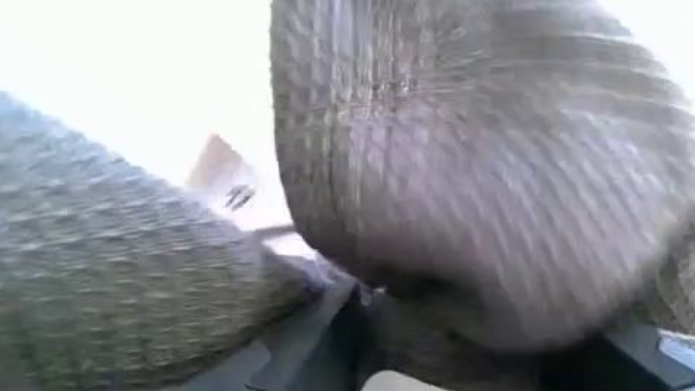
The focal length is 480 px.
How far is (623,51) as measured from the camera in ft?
0.231

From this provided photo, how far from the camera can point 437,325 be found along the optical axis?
8.5 cm

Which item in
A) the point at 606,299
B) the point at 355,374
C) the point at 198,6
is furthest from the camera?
the point at 198,6

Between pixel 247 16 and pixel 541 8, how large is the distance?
0.474ft

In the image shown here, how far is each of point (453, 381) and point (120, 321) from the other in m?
0.056

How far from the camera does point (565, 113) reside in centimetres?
7.1

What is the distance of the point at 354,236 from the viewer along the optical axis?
7.6 cm

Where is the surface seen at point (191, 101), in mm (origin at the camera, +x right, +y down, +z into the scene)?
(-57, -35, 187)

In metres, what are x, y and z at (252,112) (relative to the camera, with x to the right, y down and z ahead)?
(-0.035, -0.031, 0.187)

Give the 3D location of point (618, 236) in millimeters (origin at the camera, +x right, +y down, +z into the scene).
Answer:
(41, 6, 68)

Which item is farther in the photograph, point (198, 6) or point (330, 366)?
point (198, 6)

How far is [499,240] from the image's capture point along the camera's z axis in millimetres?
70

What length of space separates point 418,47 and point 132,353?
0.065 meters

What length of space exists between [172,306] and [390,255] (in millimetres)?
35

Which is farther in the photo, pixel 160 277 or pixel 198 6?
pixel 198 6

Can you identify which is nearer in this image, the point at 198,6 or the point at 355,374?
the point at 355,374

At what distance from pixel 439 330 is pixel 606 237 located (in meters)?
0.034

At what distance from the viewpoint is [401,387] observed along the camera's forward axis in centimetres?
8.4

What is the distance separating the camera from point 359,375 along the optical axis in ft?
0.300

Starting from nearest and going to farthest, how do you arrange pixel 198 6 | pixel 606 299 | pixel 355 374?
pixel 606 299
pixel 355 374
pixel 198 6

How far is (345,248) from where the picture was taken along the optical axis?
0.256ft

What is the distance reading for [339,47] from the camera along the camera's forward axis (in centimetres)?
7.4
